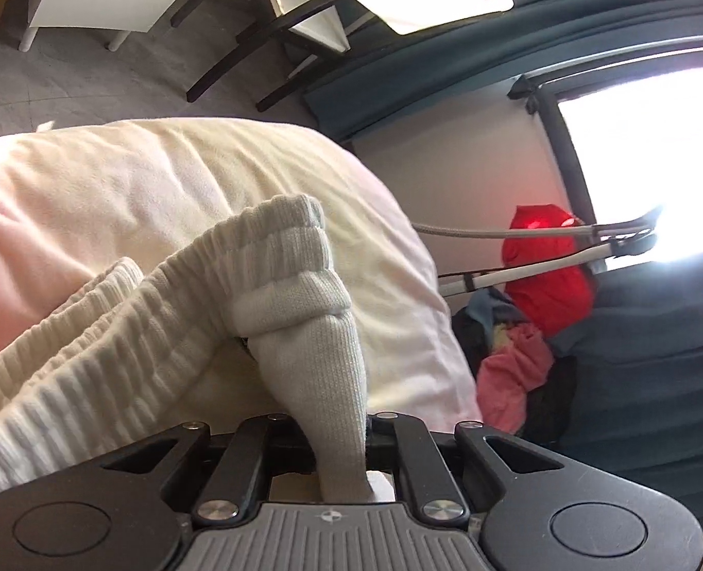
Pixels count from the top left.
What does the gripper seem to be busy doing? It seems to be picking up or handling a cream-coloured garment.
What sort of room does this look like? A bedroom, by the look of it
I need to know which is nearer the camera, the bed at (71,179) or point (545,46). the bed at (71,179)
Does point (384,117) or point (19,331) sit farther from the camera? point (384,117)
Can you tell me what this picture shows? A black gripper holds a cream ribbed piece of fabric over pale pink and yellow bedding, with a bright window and a pile of red, pink and dark cloth in the background.
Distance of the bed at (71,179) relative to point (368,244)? 23.9 cm
